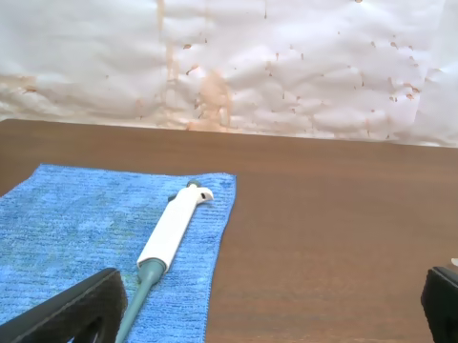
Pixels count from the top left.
(1) how far away is the blue cloth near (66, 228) from the camera in this shot
Roughly is fine.
Solution: Roughly 0.35 m.
(2) Estimate the left/right move needed to align the gripper with the blue cloth. Roughly is fine.
Solution: Left: 0.24 m.
